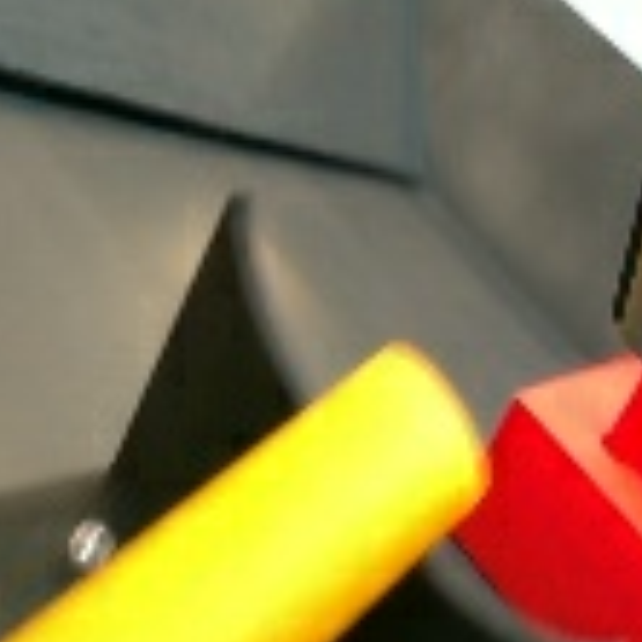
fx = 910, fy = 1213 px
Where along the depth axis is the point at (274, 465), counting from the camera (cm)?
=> roughly 17.8 cm
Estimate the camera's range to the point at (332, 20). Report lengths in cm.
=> roughly 57.9 cm
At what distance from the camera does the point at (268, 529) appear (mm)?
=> roughly 169 mm
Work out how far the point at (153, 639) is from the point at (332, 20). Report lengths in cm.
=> roughly 46.1 cm
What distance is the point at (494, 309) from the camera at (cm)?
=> roughly 56.7 cm
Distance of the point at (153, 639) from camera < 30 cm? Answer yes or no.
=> yes
